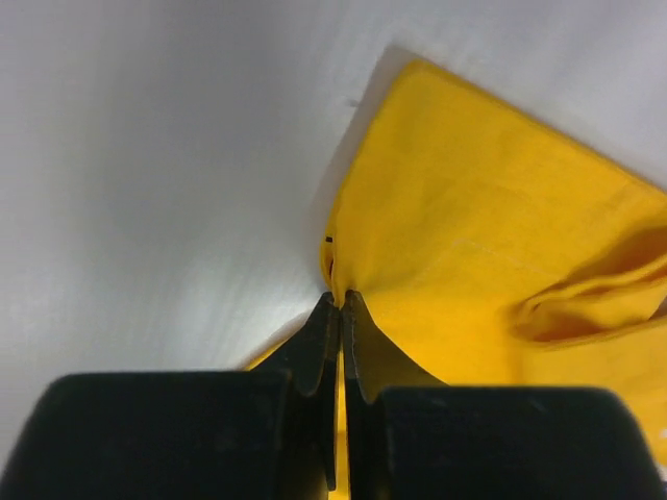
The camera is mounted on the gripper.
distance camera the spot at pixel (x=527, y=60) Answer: Around 10.5 cm.
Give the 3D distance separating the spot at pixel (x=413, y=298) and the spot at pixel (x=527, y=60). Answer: Around 8.5 cm.
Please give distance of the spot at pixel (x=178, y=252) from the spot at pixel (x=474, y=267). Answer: Around 10.1 cm.
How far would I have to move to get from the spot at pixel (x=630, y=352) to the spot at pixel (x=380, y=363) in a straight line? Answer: Around 14.9 cm.
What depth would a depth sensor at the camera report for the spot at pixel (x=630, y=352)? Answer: Around 17.3 cm.
